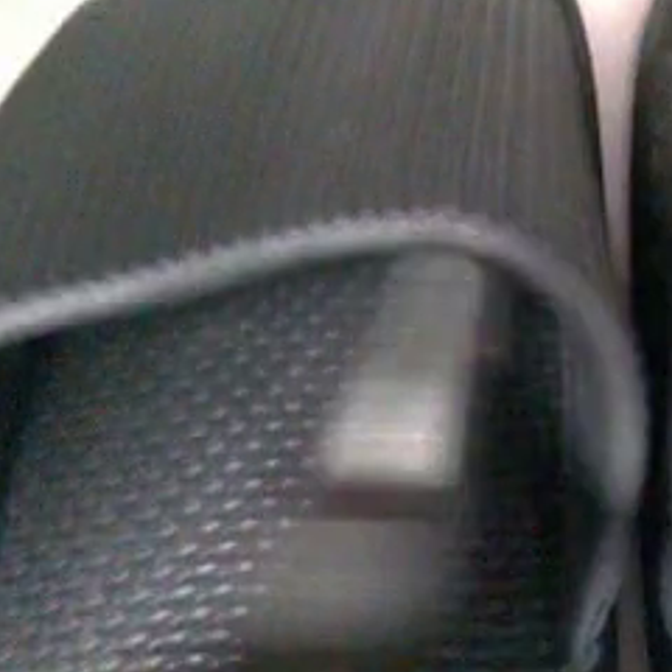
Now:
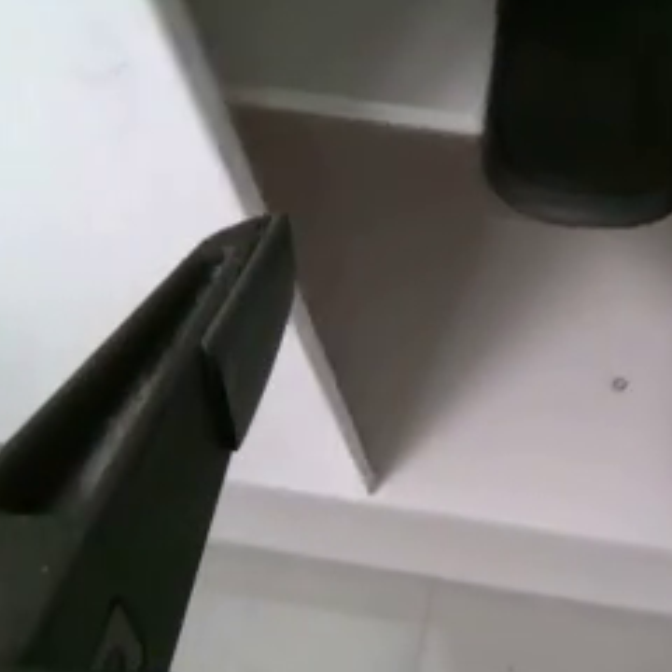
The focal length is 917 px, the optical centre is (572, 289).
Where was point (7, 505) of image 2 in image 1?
on the gripper
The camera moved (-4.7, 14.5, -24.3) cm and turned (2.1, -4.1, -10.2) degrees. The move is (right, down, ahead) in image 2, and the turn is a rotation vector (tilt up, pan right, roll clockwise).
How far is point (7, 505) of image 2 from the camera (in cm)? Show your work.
Same point in image 1: it moves with the camera, so can't triangulate
Depth by eye ≈ 7.7 cm
